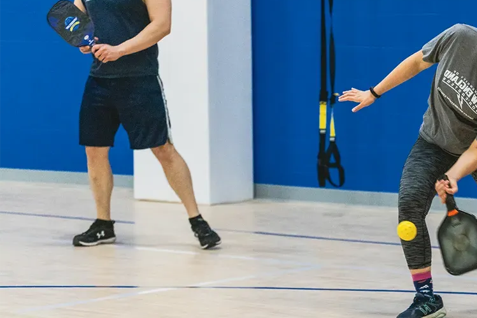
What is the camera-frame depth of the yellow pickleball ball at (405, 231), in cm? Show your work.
Opposite edges: (407, 220), (407, 241)
Real span across the view: about 8.6 cm
Span in the image = 241 - 220 = 21 px
Focal length: about 2120 px
Depth = focal length * real span / span in the image = 2120 * 8.6 / 21 = 868.2 cm
